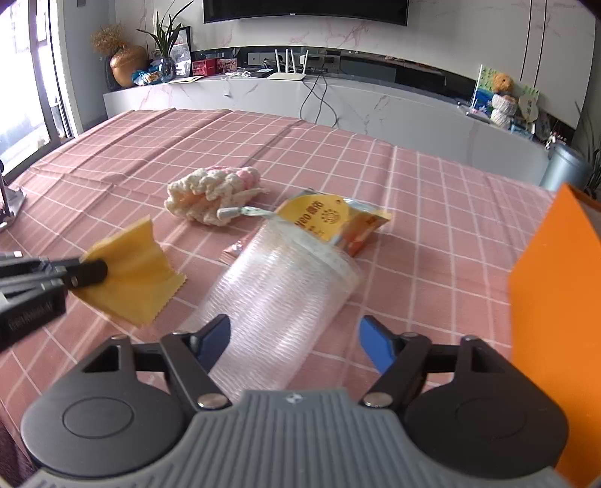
Q1. The yellow snack packet at pixel [323, 218] — depth? No need to be exact. Don't use digits.
A1. twenty-two centimetres

Q2. What's the depth of the small white tube at pixel [233, 213] in this frame? No need to be exact. Don't use digits.
A2. twenty-four centimetres

Q3. Could you tell me how far apart the small white tube at pixel [233, 213] and the yellow snack packet at pixel [323, 218] really are? No need to be exact. Don't use digits.
A3. eight centimetres

Q4. Is the spot at [310, 362] more than 31 centimetres from where the picture was taken?
A4. no

Q5. farther from camera: the spot at [486, 142] than the spot at [296, 47]?
A5. no

Q6. Need depth of the spot at [497, 277] from the camera. No need to be exact. Don't use digits.
A6. twenty-two centimetres

Q7. How far into the scene is the spot at [136, 260], counting from the camera? No need to be exact. Don't use digits.
A7. nineteen centimetres

Q8. Let me know the depth of the spot at [378, 104]. No need to be exact. Don't use digits.
A8. one hundred seventeen centimetres

